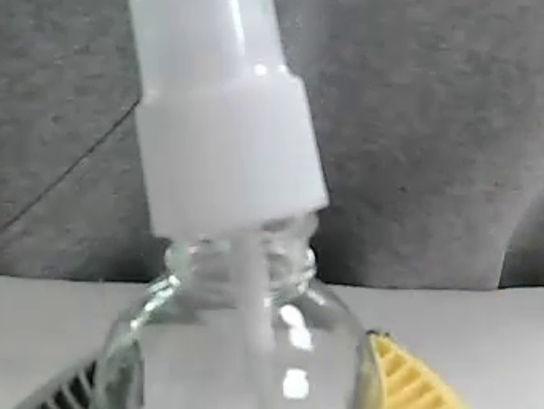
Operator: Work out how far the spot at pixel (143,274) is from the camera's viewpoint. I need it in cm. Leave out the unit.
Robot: 37.8
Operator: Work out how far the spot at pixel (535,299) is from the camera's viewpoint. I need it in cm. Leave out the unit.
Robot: 39.8
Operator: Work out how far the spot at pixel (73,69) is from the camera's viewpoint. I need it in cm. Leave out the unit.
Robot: 31.1
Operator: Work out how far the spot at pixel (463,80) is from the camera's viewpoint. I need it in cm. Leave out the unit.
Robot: 33.2
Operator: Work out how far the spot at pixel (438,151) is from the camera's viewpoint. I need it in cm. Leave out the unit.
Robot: 35.5
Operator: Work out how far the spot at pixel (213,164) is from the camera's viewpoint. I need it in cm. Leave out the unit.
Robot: 11.4
